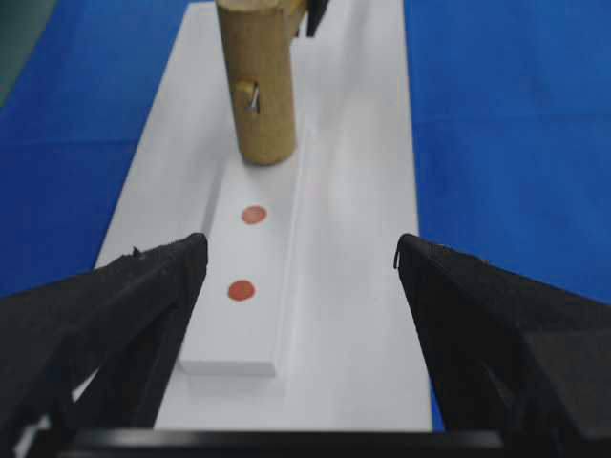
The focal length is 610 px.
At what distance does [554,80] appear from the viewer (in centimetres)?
51.0

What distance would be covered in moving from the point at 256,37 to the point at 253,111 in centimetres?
5.6

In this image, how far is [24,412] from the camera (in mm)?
89

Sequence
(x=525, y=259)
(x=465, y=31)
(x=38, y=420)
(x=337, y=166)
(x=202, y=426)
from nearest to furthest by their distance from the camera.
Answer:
(x=38, y=420) < (x=202, y=426) < (x=525, y=259) < (x=337, y=166) < (x=465, y=31)

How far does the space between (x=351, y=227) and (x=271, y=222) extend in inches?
2.24

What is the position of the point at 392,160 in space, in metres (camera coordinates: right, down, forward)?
(0.074, -0.049, 0.462)

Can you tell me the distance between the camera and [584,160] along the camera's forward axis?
44.9 cm

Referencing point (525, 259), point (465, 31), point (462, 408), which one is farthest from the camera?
point (465, 31)

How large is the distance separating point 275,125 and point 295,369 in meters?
0.164

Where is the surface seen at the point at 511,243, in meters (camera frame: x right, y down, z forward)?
(0.145, 0.012, 0.407)

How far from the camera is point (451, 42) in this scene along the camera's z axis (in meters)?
0.559

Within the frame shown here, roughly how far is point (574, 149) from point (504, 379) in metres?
0.411

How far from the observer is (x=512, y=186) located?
1.443ft

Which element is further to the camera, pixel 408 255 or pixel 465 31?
pixel 465 31

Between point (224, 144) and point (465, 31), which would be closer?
point (224, 144)

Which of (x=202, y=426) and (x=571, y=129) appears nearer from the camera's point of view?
(x=202, y=426)

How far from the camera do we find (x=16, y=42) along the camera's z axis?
23.92 inches

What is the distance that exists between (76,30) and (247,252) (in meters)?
0.398

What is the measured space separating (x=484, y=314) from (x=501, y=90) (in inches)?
17.66

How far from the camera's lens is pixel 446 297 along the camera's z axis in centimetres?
12.4

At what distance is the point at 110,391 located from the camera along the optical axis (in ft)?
0.421

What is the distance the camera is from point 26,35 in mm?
625

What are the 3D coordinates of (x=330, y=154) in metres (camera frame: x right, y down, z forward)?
(0.027, -0.056, 0.474)
